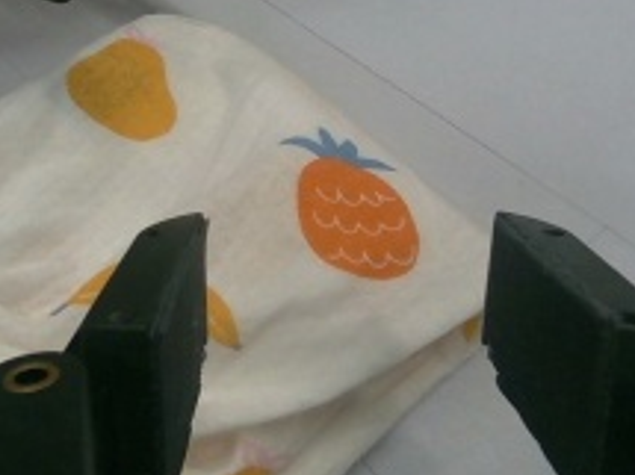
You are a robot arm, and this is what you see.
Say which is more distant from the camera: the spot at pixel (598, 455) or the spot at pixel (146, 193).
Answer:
The spot at pixel (146, 193)
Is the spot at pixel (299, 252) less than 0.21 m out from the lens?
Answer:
Yes
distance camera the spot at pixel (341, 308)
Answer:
0.142 m
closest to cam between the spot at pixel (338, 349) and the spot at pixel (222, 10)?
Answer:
The spot at pixel (338, 349)
